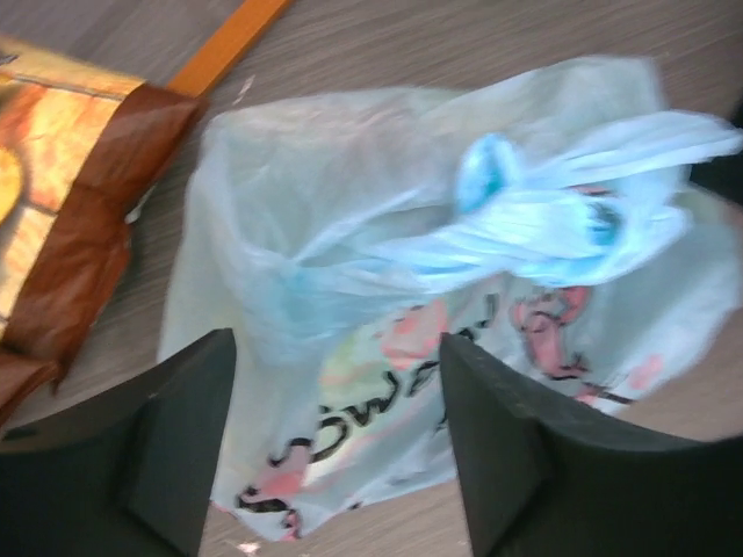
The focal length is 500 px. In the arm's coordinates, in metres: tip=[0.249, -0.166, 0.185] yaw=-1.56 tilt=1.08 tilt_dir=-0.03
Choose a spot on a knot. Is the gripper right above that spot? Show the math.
Knot: at (538, 226)
Where the gripper would land: (324, 352)
Error right in the picture ~ 0.074 m
Error up in the picture ~ 0.043 m
Picture right, in the arm's axes = (cos(yaw), sin(yaw)) = (cos(-1.56), sin(-1.56)) = (0.011, -1.000)
Picture up, in the arm's axes = (-sin(yaw), cos(yaw)) = (1.000, 0.011)
Move = error right * picture right + error up * picture up = 0.074 * (0.011, -1.000) + 0.043 * (1.000, 0.011) = (0.044, -0.074) m
New position = tip + move = (0.249, -0.166) + (0.044, -0.074) = (0.293, -0.240) m
Distance to move = sqrt(0.044**2 + (-0.074)**2) = 0.086 m
Lined up (within 0.02 m)? 0.086 >= 0.02, so no
